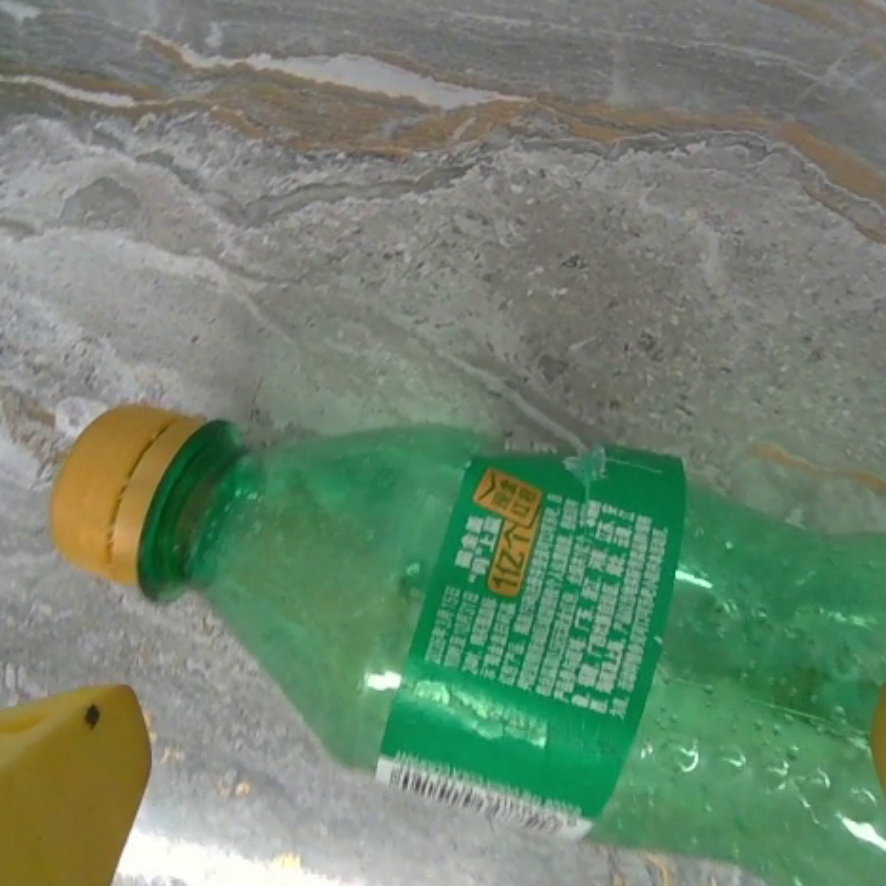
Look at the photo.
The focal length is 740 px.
> Suppose the green bottle near (573, 647) stays put and the orange cap near (110, 473) gets nudged toward it. Seen from the camera, does the orange cap near (110, 473) slide right or left?
right
> From the camera's view, which of right or left makes the statement 'the orange cap near (110, 473) lies to the ___ of the green bottle near (573, 647)' true?
left
